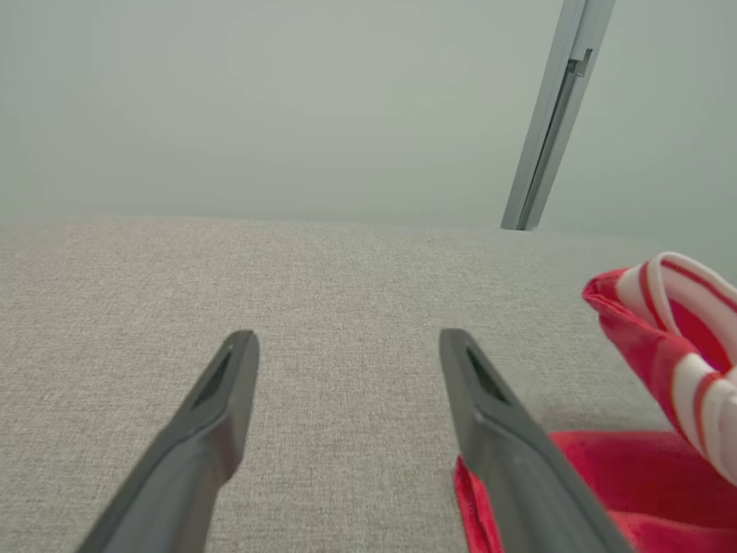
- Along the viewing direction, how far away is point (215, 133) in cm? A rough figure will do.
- Roughly 64 centimetres.
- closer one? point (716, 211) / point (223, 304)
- Point (223, 304).
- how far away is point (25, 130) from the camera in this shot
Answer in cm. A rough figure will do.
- Roughly 61 centimetres.
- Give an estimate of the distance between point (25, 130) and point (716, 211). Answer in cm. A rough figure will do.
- Roughly 106 centimetres.
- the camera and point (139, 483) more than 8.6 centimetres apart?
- Nope.
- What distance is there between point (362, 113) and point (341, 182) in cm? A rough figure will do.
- Roughly 10 centimetres.
